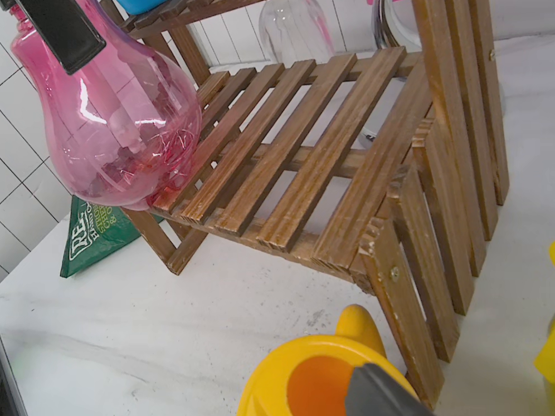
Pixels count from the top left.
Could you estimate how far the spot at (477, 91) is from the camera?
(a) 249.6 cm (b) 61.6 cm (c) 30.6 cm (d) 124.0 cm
(c)
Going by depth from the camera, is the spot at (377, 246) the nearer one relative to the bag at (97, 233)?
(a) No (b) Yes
(b)
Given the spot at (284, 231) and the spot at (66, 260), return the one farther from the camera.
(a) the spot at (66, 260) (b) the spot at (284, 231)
(a)
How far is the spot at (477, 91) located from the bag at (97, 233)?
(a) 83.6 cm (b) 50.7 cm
(b)
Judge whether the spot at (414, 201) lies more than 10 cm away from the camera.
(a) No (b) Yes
(b)
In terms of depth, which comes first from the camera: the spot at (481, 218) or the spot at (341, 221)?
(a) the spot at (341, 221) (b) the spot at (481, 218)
(a)
